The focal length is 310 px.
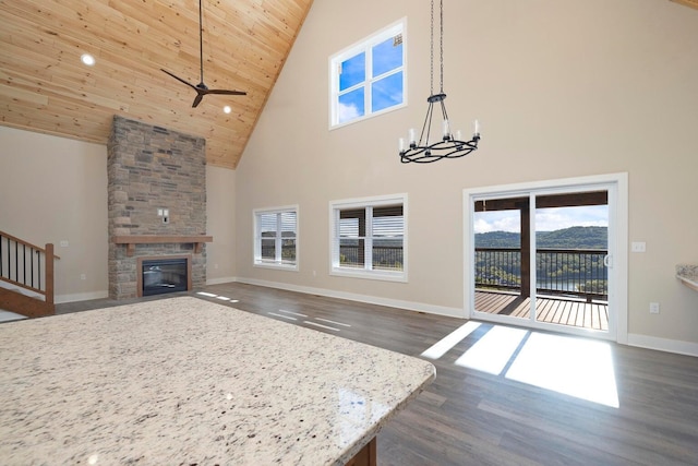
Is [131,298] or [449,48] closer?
[449,48]

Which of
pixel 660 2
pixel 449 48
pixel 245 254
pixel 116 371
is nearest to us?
pixel 116 371

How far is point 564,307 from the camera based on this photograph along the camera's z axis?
15.2 feet

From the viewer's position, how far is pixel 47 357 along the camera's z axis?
95 centimetres

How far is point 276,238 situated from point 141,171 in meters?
3.16

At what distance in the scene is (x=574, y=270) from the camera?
427 centimetres

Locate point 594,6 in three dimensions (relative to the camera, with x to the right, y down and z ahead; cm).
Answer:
(297, -274, 372)

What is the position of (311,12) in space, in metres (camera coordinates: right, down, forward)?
(-0.81, -4.72, 6.60)

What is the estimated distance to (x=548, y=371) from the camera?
9.48 feet

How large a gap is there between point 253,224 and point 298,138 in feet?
8.52

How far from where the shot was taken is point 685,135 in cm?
329

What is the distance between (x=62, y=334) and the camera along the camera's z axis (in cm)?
116

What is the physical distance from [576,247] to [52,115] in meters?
8.76

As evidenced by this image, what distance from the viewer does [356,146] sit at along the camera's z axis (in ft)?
19.4

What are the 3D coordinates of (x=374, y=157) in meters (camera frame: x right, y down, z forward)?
(0.47, -1.38, 5.66)

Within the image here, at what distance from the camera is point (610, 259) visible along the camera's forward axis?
12.4ft

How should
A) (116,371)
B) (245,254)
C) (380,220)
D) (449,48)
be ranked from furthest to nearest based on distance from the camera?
1. (245,254)
2. (380,220)
3. (449,48)
4. (116,371)

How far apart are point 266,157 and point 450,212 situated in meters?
4.88

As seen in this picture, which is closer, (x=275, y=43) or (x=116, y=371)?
(x=116, y=371)

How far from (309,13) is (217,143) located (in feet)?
11.9

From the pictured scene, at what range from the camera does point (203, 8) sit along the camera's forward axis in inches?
211

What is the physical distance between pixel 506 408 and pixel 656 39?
4251 millimetres

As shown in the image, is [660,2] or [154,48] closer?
[660,2]
